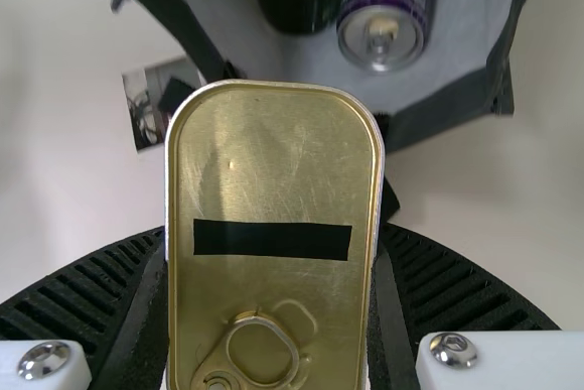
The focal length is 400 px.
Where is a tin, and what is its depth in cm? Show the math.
Position in the image: (386, 16)
Endpoints: (342, 11), (430, 21)
Span in pixels = sqrt((430 - 342)^2 + (21 - 11)^2) = 89 px
Physical span ≈ 5.6 cm
Depth = focal length * physical span / span in pixels = 400 * 5.6 / 89 = 25.2 cm
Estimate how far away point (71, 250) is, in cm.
28.4
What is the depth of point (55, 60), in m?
0.33
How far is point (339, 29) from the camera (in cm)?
26.6
